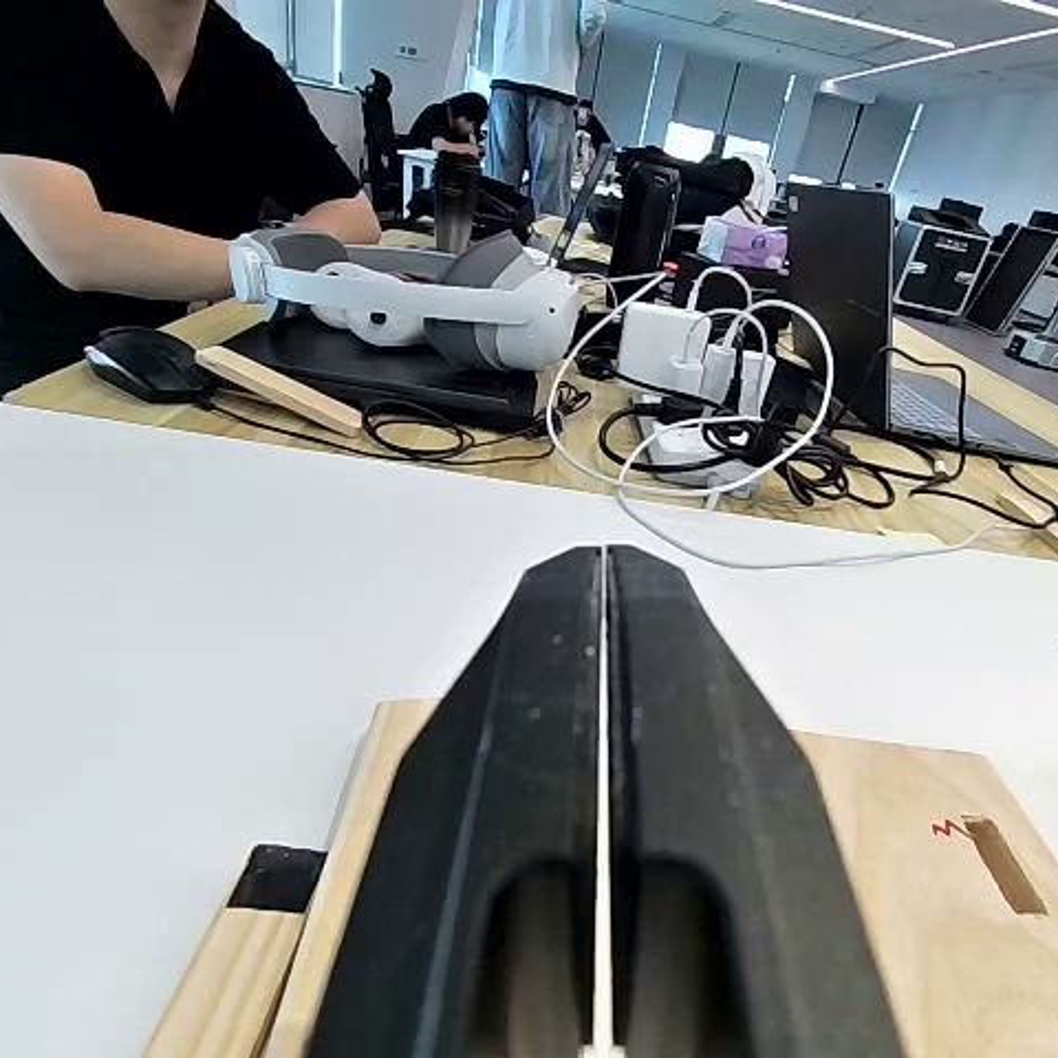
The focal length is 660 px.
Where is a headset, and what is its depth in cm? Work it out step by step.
Location: (490, 309)
Opposite edges: (235, 296), (579, 303)
Apparent size = √((579 - 235)² + (303 - 296)²) = 344 px
Real size ≈ 28.0 cm
Depth = focal length · real size / apparent size = 660 · 28.0 / 344 = 53.7 cm
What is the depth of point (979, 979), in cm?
19.0
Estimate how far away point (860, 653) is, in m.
0.367
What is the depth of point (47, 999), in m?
0.164
